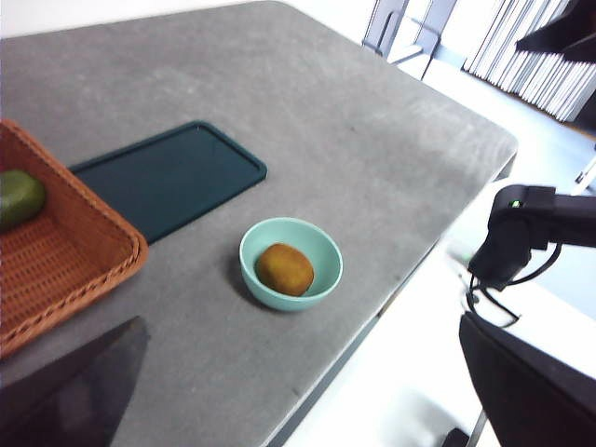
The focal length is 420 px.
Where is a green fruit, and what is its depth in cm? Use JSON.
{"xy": [21, 191], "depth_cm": 44.9}
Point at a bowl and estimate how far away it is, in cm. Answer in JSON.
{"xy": [292, 232], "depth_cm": 53.1}
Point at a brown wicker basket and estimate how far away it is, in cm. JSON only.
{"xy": [69, 255], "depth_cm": 46.3}
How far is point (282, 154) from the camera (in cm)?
71.4
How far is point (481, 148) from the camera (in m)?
0.909
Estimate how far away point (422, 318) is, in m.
0.537
